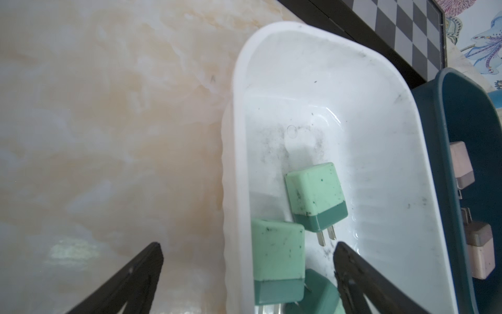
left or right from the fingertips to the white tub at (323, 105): Right.
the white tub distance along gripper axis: 12 cm.
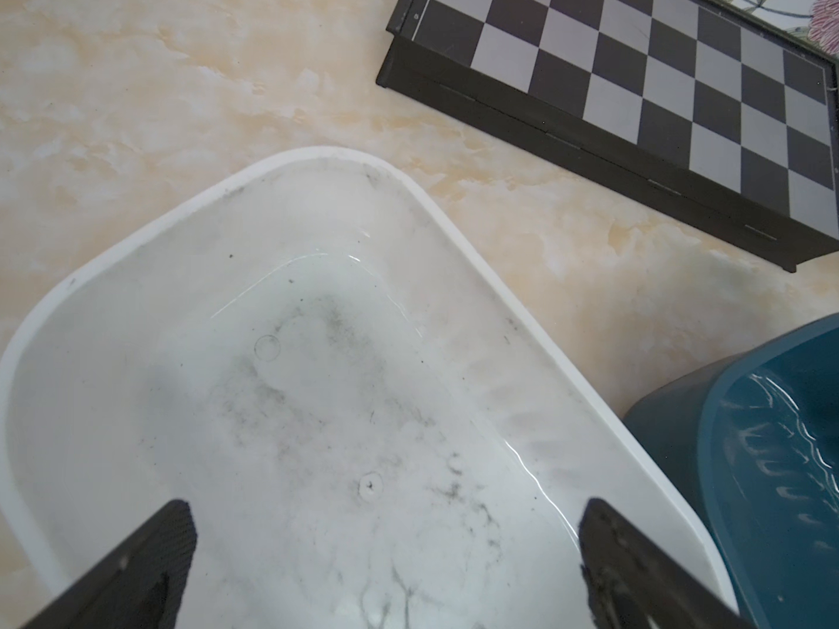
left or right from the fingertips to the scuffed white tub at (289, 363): Left.
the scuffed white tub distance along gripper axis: 10 cm.
